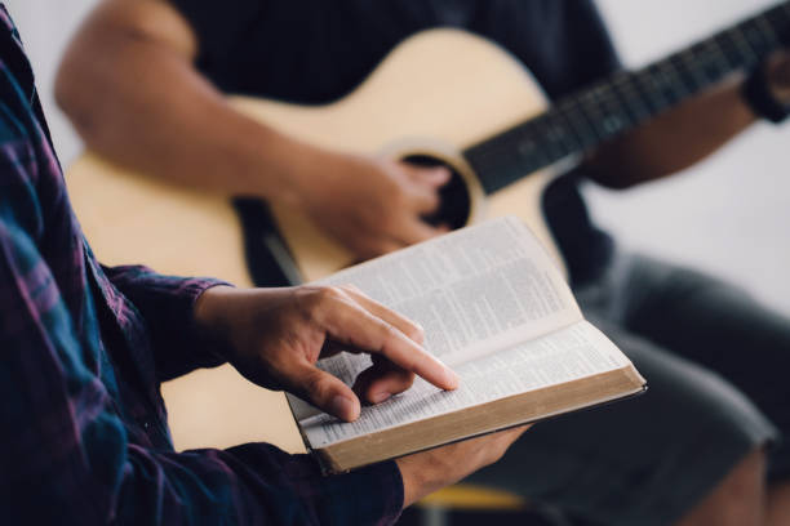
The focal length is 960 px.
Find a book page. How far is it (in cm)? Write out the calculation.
Pixel: (474, 380)
Edges: (301, 424), (616, 347)
Size in pixels = sqrt((616 - 301)^2 + (424 - 347)^2) = 324 px
Actual size ≈ 19.1 cm
Distance = focal length * actual size / size in pixels = 960 * 19.1 / 324 = 56.6 cm
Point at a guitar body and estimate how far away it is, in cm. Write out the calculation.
Pixel: (369, 123)
Edges: (164, 389), (509, 57)
Size in pixels = sqrt((509 - 164)^2 + (389 - 57)^2) = 479 px
Actual size ≈ 46.0 cm
Distance = focal length * actual size / size in pixels = 960 * 46.0 / 479 = 92.2 cm
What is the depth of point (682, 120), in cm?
115.7
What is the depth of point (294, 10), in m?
0.991
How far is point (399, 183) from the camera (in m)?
0.913
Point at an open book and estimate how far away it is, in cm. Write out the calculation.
Pixel: (479, 340)
Edges: (296, 418), (575, 304)
Size in pixels = sqrt((575 - 296)^2 + (418 - 304)^2) = 301 px
Actual size ≈ 19.1 cm
Distance = focal length * actual size / size in pixels = 960 * 19.1 / 301 = 60.9 cm
